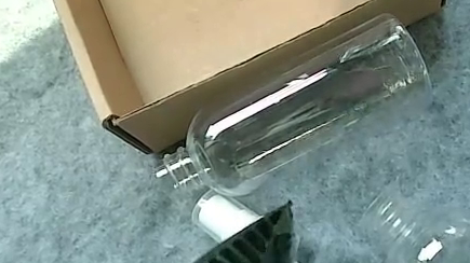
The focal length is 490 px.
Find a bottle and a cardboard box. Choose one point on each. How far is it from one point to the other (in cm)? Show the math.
Bottle: pixel (242, 140), depth ≈ 18.7 cm
Cardboard box: pixel (182, 13), depth ≈ 24.0 cm
Offset across the image ≈ 7.3 cm
Depth offset = 24.0 − 18.7 = 5.3 cm
Distance = √(offset across the image² + depth offset²) = √(7.3² + 5.3²) = 9.0 cm
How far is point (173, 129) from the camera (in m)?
0.206
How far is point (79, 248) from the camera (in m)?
0.213
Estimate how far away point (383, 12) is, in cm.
19.3
